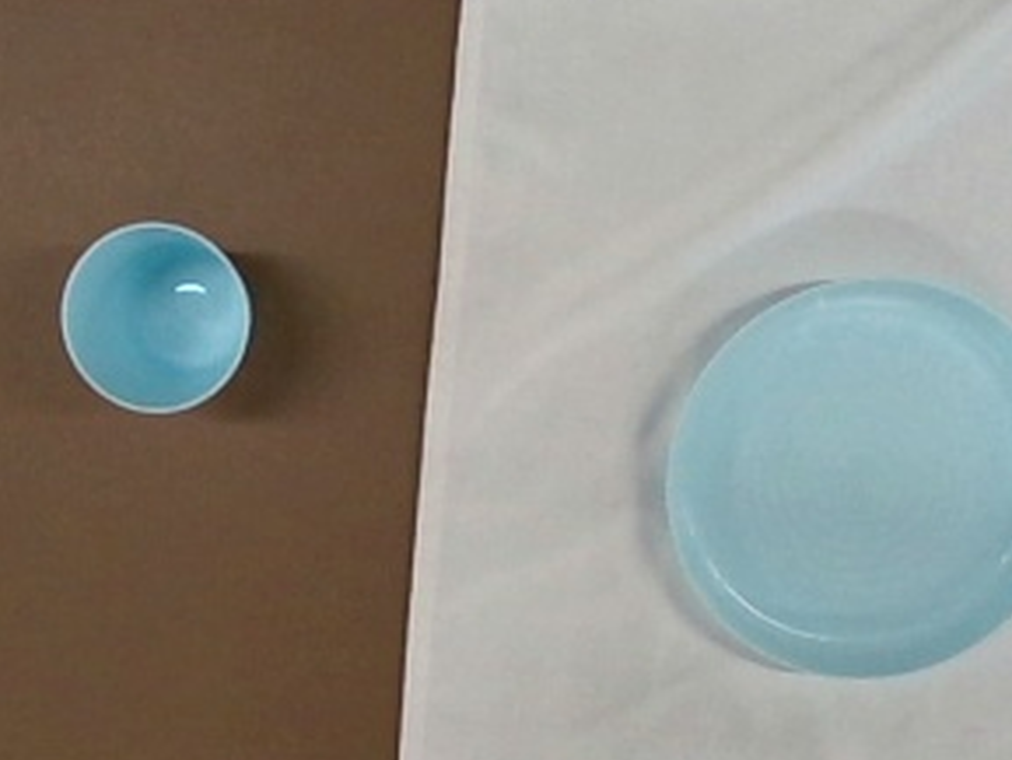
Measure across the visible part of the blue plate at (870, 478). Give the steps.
True size ≈ 18.2 cm
Opposite edges: (868, 281), (868, 677)
Size in pixels = 677 - 281 = 396 px
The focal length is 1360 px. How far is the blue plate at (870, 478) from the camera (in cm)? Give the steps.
Distance = focal length * true size / size in pixels = 1360 * 18.2 / 396 = 62.5 cm
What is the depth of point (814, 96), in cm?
59.9
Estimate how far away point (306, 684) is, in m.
0.650
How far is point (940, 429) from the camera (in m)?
0.616
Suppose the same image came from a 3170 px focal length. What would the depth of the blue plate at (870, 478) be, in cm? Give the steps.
Distance = focal length * true size / size in pixels = 3170 * 18.2 / 396 = 145.7 cm
